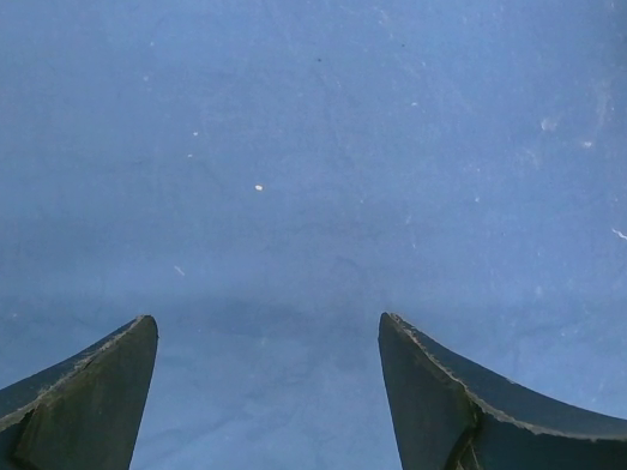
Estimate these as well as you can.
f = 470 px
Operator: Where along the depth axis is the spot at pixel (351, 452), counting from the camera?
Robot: 31.6 centimetres.
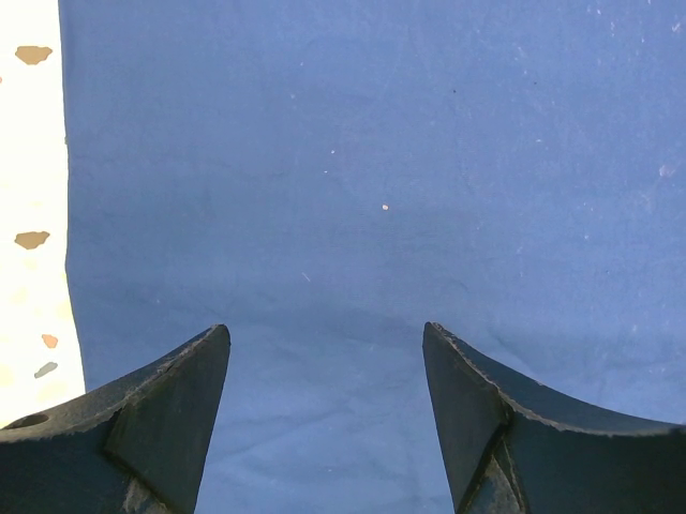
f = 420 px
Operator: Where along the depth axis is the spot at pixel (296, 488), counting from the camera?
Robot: 29.8 centimetres.
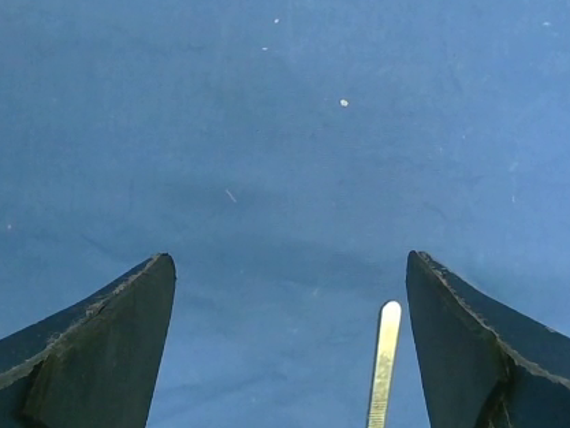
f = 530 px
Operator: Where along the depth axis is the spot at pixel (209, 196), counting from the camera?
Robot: 24.4 centimetres.
